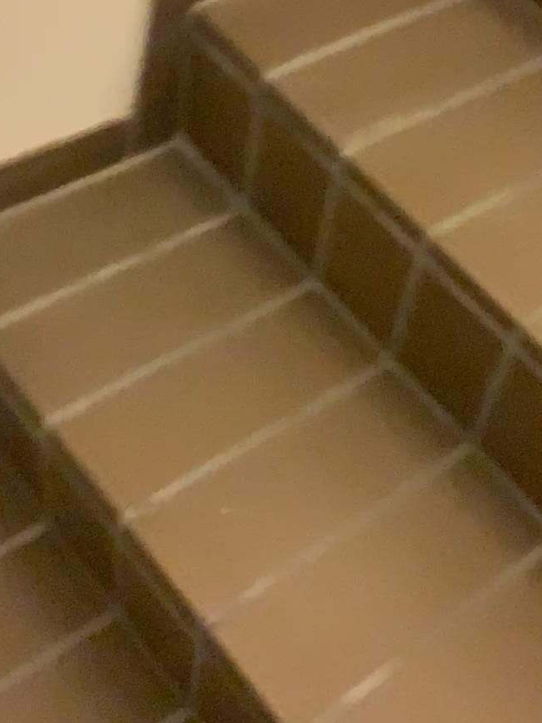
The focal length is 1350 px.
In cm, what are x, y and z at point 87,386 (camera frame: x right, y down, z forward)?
(-15, 2, 114)

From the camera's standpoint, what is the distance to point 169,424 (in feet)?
3.71

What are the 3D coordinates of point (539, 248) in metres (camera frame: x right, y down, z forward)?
(0.22, -0.09, 1.07)

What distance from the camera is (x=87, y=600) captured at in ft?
4.00

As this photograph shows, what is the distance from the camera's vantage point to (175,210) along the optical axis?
1292 mm

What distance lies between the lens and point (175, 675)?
1.17m

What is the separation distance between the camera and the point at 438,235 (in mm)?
1077

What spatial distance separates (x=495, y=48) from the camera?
48.3 inches

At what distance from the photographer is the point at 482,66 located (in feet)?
3.97

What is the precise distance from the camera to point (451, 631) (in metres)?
1.06

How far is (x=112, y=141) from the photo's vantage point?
127 cm

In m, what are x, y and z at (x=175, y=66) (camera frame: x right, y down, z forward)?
(-0.09, -0.27, 1.22)
